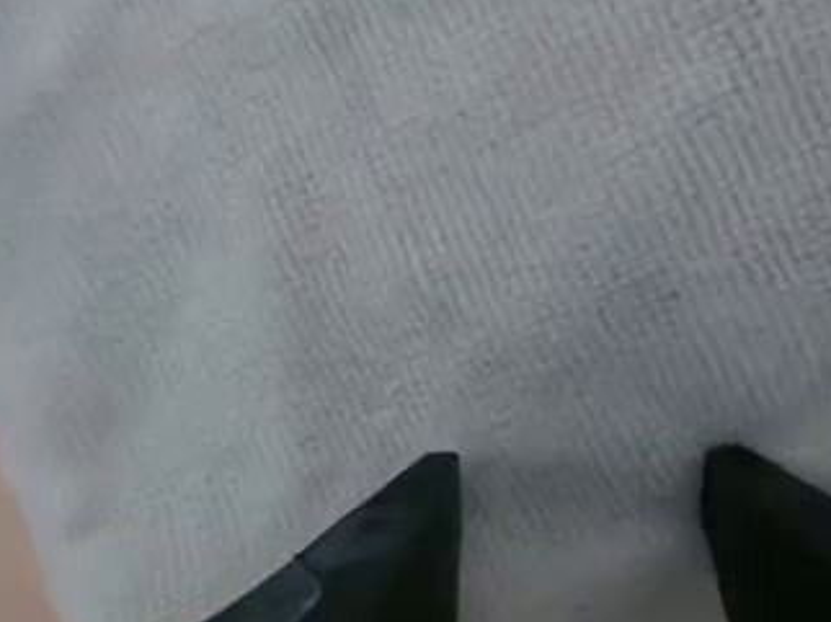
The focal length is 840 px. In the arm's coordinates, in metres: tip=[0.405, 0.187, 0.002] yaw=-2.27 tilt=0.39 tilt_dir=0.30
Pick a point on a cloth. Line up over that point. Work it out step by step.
Cloth: pixel (584, 471)
Where the gripper would land: (590, 491)
Error right in the picture ≈ -0.001 m
Error up in the picture ≈ 0.003 m
Picture right, in the arm's axes = (cos(yaw), sin(yaw)) = (cos(-2.27), sin(-2.27)) = (-0.644, -0.765)
Picture up, in the arm's axes = (-sin(yaw), cos(yaw)) = (0.765, -0.644)
Move = error right × picture right + error up × picture up = -0.001 × (-0.644, -0.765) + 0.003 × (0.765, -0.644) = (0.003, -0.001) m
Goal = tip + move = (0.405, 0.187) + (0.003, -0.001) = (0.408, 0.186) m
Distance to move = √(0.003² + (-0.001)²) = 0.003 m
Lined up before the move (within 0.02 m)? 0.003 < 0.02, so yes
